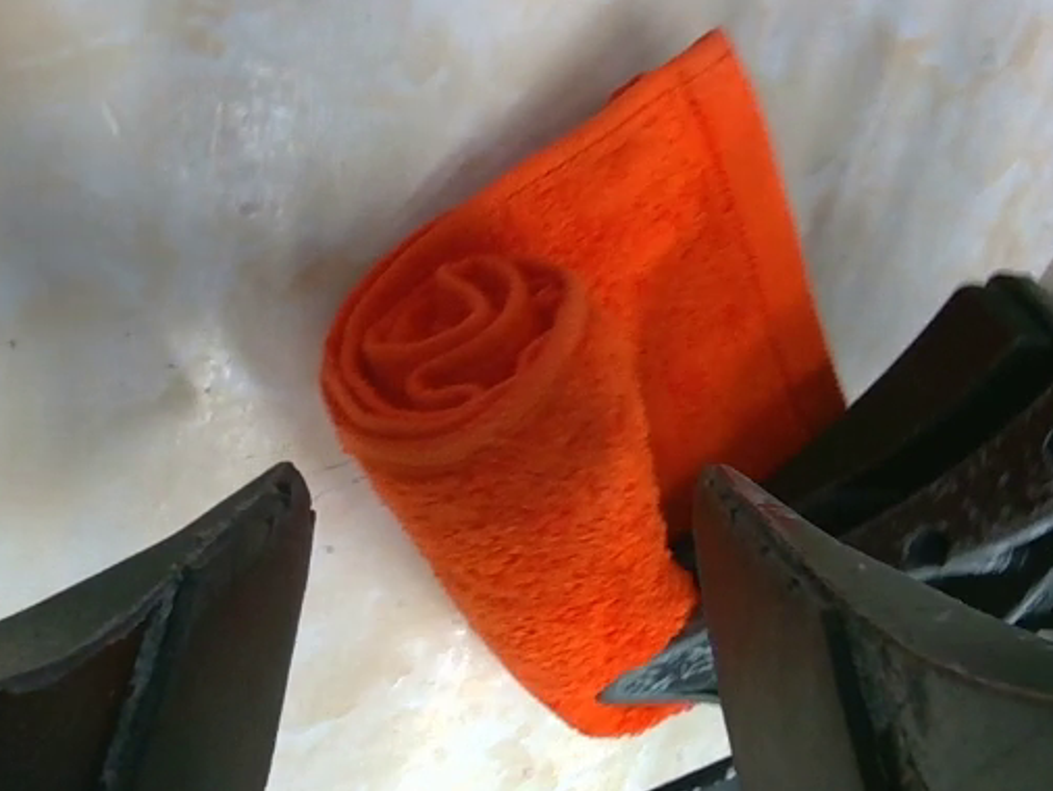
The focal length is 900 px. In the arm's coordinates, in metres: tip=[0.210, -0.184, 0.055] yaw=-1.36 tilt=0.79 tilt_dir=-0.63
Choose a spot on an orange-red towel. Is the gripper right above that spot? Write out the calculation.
Orange-red towel: at (579, 350)
Where the gripper would land: (476, 471)
Error right in the image: about 0.021 m
Error up in the image: about 0.019 m
Image right, in the arm's axes = (cos(yaw), sin(yaw)) = (cos(-1.36), sin(-1.36)) = (0.209, -0.978)
Image up, in the arm's axes = (-sin(yaw), cos(yaw)) = (0.978, 0.209)
Move = error right * image right + error up * image up = 0.021 * (0.209, -0.978) + 0.019 * (0.978, 0.209) = (0.023, -0.017) m
Goal = tip + move = (0.210, -0.184) + (0.023, -0.017) = (0.233, -0.201) m
Distance to move = sqrt(0.023^2 + (-0.017)^2) = 0.029 m
Lined up (within 0.02 m)? 0.029 >= 0.02, so no
